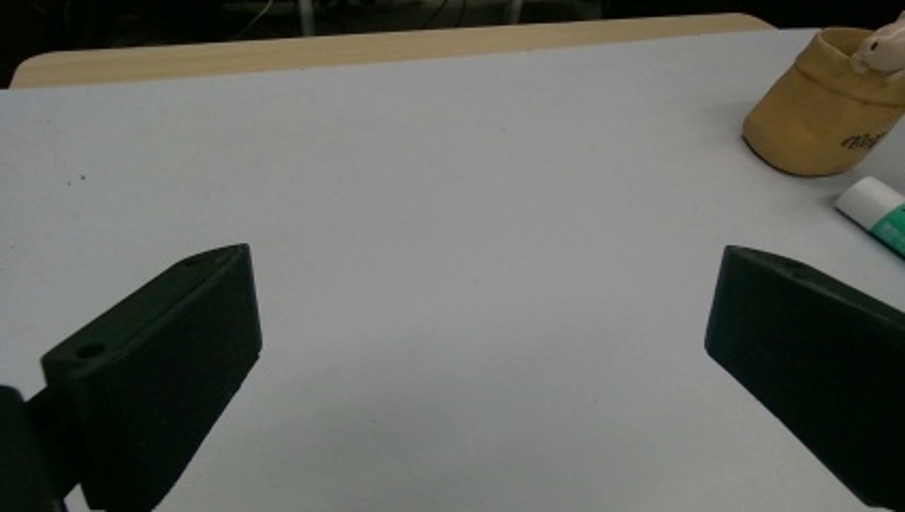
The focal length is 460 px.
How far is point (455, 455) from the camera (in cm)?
17.7
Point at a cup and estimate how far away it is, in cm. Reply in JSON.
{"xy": [820, 114], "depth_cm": 30.1}
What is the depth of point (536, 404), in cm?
19.4
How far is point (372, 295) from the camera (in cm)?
22.1
